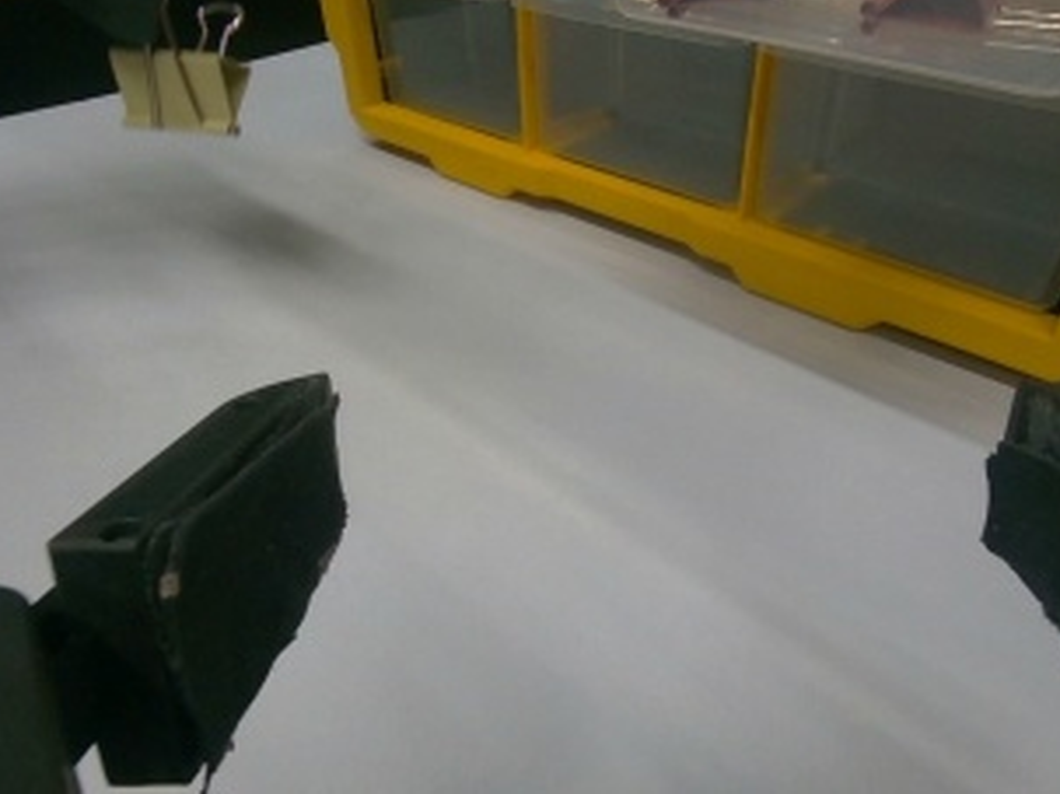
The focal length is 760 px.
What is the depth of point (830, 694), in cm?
17.3
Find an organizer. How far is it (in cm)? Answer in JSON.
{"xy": [925, 201], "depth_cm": 26.0}
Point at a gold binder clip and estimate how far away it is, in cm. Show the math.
Pixel: (183, 85)
Opposite edges: (113, 69), (246, 69)
Span in pixels = 246 − 113 = 133 px
Physical span ≈ 5.0 cm
Distance = focal length × physical span / span in pixels = 760 × 5.0 / 133 = 28.6 cm
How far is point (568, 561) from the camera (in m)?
0.205
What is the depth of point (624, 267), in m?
0.328
